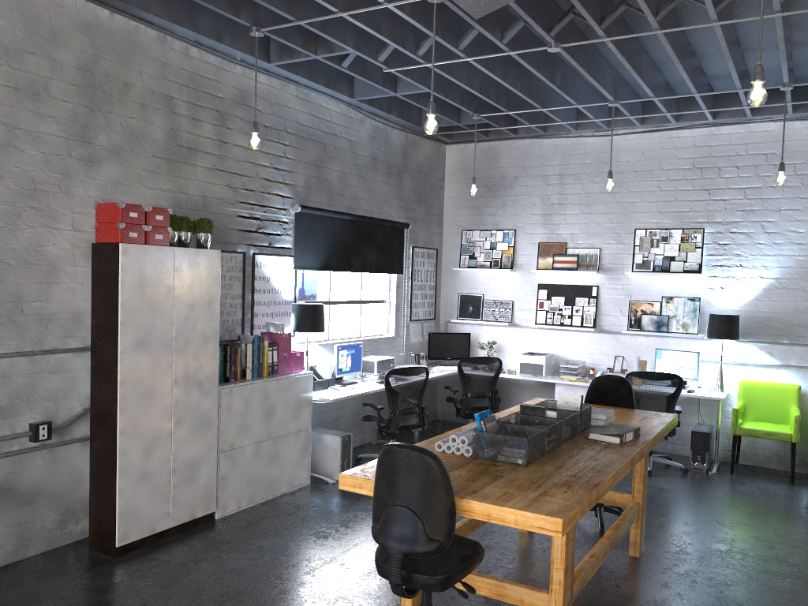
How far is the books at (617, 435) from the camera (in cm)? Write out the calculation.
Edge pixels: (589, 431), (639, 436)
Actual size ≈ 31.6 cm
Size in pixels = √((639 - 589)² + (436 - 431)²) = 50 px
Focal length ≈ 700 px
Distance from the camera = focal length × actual size / size in pixels = 700 × 31.6 / 50 = 442.4 cm
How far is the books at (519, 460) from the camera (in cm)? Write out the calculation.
Edge pixels: (497, 455), (538, 458)
Actual size ≈ 22.3 cm
Size in pixels = √((538 - 497)² + (458 - 455)²) = 41 px
Distance from the camera = focal length × actual size / size in pixels = 700 × 22.3 / 41 = 380.7 cm
